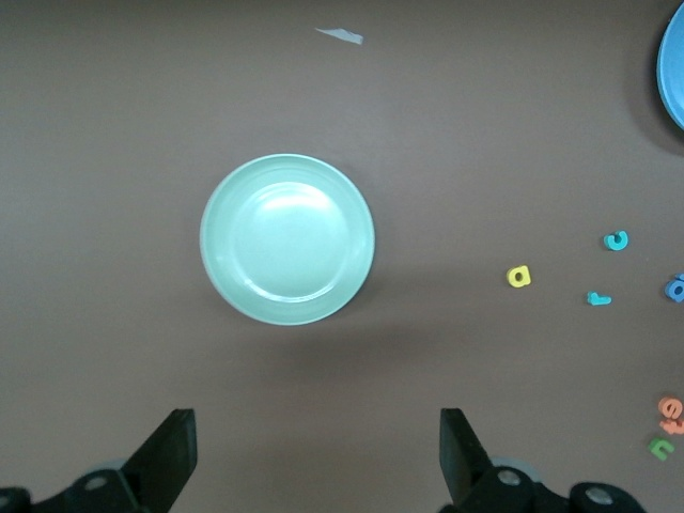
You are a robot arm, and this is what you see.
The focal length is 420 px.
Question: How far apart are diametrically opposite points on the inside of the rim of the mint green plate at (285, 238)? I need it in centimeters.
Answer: 18.7 cm.

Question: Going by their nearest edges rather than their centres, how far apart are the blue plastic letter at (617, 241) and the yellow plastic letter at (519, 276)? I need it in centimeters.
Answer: 9.7 cm.

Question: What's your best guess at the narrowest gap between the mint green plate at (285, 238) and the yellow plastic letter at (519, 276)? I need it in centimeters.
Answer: 16.8 cm.

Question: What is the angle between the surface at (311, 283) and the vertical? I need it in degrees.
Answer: 88°.

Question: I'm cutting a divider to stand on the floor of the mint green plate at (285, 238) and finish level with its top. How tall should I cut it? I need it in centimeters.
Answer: 2.0 cm.

